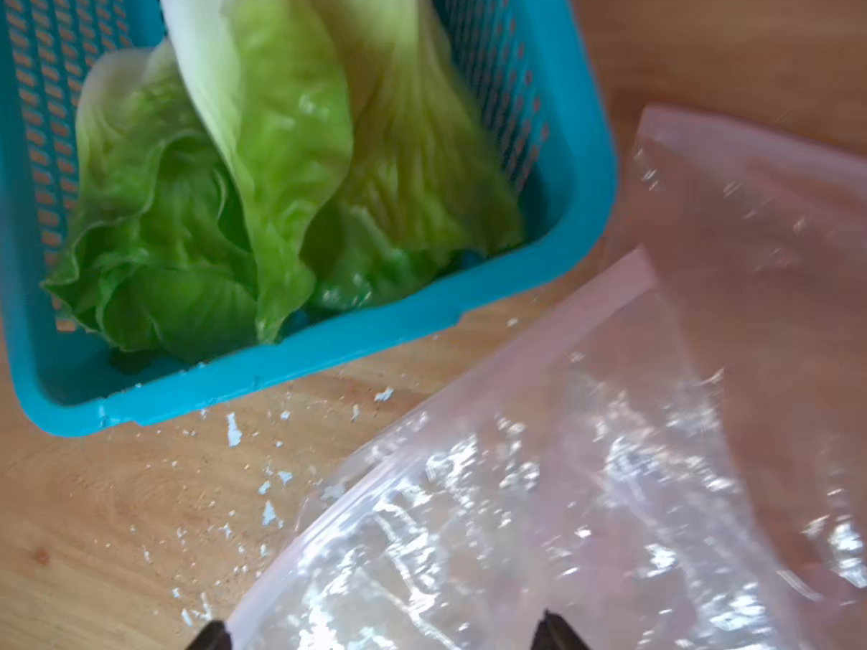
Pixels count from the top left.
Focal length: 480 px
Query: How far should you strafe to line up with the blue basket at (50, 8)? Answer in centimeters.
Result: From here, 20.0 centimeters to the left.
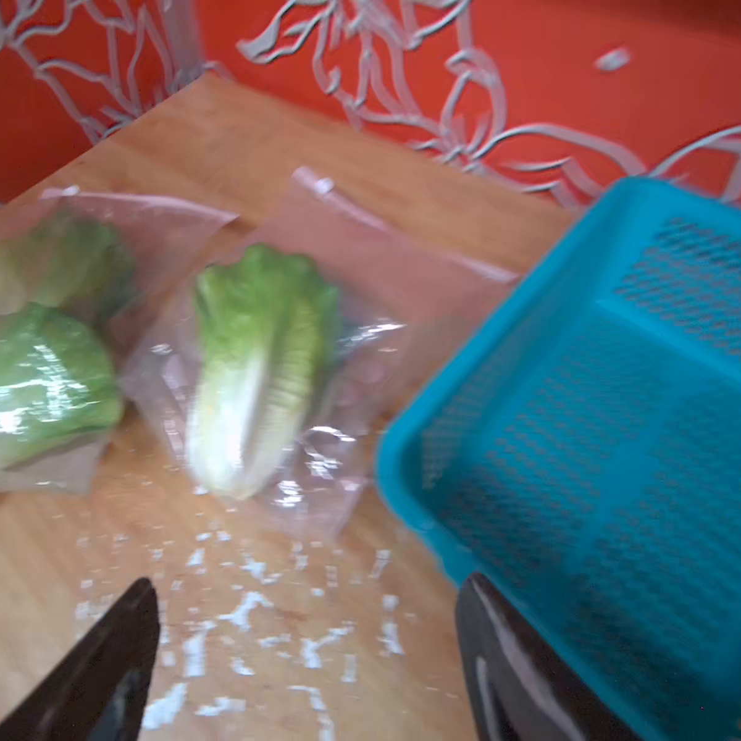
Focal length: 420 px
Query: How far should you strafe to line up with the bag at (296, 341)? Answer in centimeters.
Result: From here, 1.3 centimeters to the left.
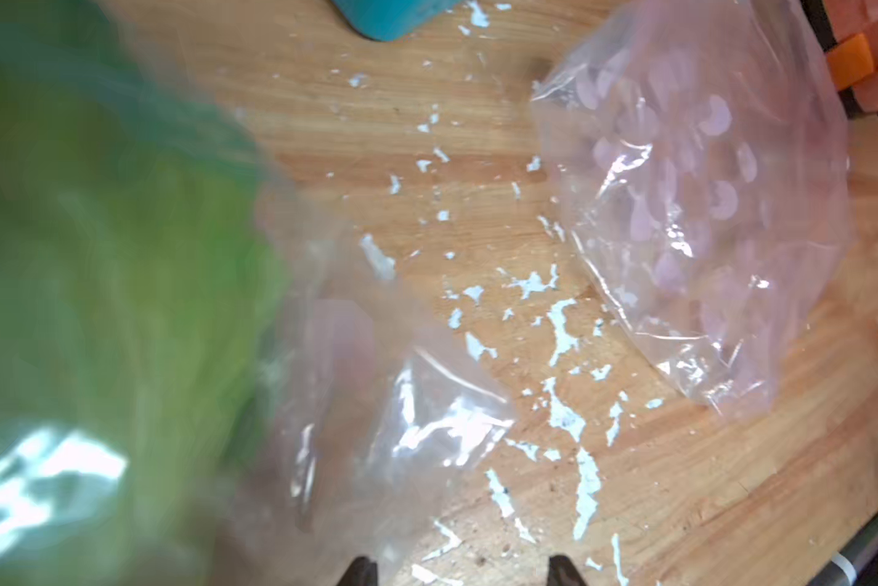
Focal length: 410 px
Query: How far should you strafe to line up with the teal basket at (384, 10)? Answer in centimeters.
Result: From here, 2.9 centimeters to the left.
